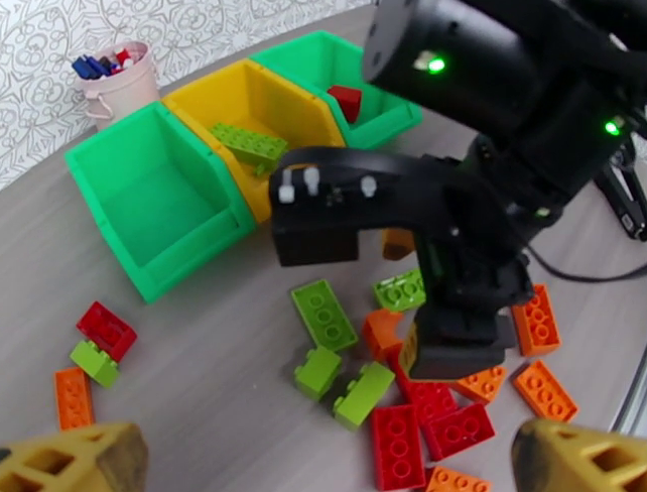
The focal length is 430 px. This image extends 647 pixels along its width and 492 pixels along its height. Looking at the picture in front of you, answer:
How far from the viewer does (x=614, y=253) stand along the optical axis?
40.5 cm

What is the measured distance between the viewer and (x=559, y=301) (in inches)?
14.51

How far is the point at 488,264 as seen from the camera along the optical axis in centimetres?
20.4

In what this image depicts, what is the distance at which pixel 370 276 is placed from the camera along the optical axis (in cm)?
38.2

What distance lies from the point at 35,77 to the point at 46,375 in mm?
379

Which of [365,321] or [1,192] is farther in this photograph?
[1,192]

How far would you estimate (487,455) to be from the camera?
286mm

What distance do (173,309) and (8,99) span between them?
0.378 metres

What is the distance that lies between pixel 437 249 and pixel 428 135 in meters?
0.336

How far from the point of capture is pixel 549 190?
0.559ft

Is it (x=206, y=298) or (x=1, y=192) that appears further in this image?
(x=1, y=192)

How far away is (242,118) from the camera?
0.503 m

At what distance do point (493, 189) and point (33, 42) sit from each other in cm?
54.2

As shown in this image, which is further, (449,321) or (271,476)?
(271,476)

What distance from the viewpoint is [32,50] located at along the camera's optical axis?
38.9 centimetres

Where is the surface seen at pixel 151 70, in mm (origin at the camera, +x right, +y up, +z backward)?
(-199, 204, -426)

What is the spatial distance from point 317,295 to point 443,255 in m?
0.171

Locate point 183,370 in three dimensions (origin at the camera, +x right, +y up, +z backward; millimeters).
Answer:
(-115, -102, -323)

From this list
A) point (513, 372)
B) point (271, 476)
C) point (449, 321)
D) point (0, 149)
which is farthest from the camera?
point (0, 149)

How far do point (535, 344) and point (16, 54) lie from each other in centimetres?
66.3

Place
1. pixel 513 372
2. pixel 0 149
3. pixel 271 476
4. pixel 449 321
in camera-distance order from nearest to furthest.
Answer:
pixel 449 321
pixel 271 476
pixel 513 372
pixel 0 149

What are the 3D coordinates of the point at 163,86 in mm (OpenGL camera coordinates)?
(-251, 252, -594)

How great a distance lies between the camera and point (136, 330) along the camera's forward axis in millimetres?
342
